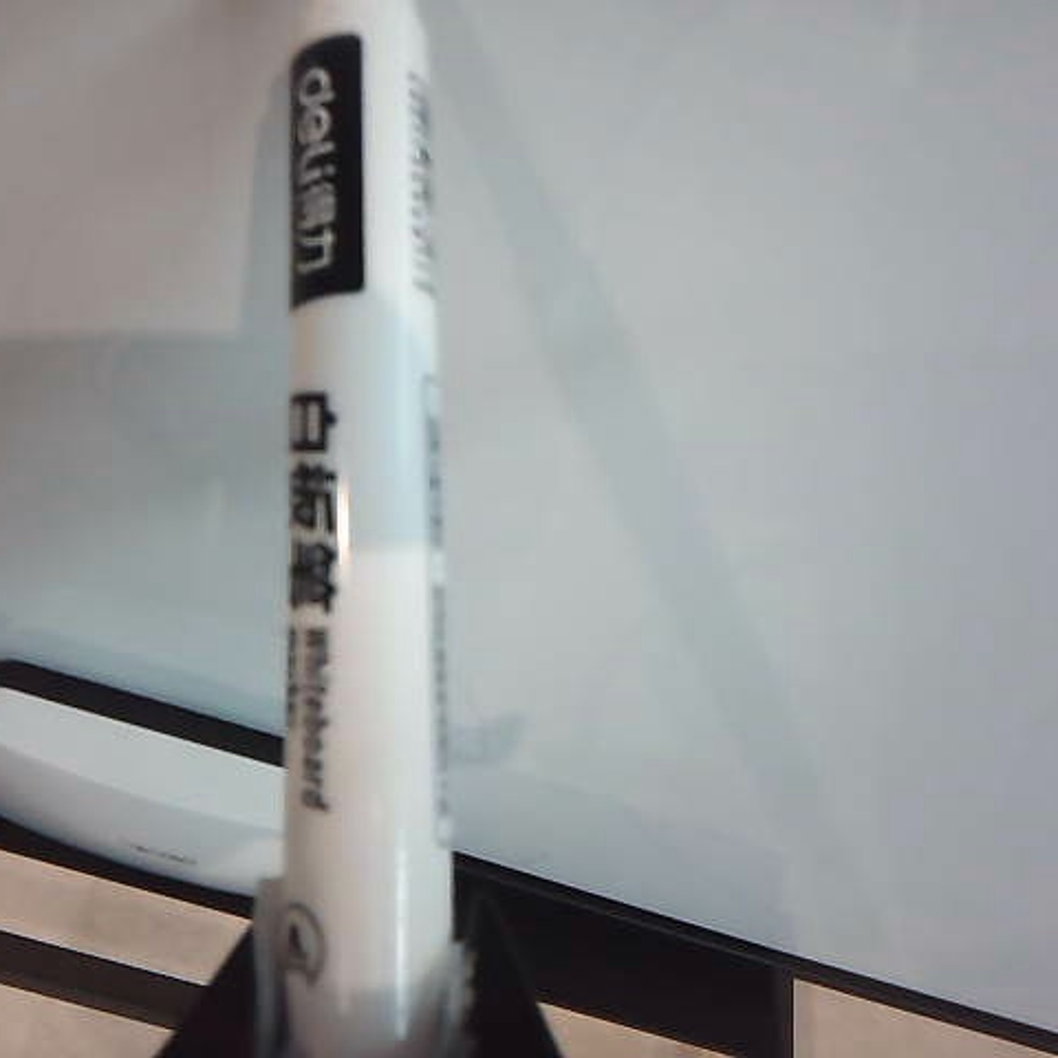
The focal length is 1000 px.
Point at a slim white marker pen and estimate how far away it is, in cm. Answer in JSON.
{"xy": [364, 920], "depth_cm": 8.5}
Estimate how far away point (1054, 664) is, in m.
0.204
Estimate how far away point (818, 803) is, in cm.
26.5
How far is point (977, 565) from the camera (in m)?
0.186
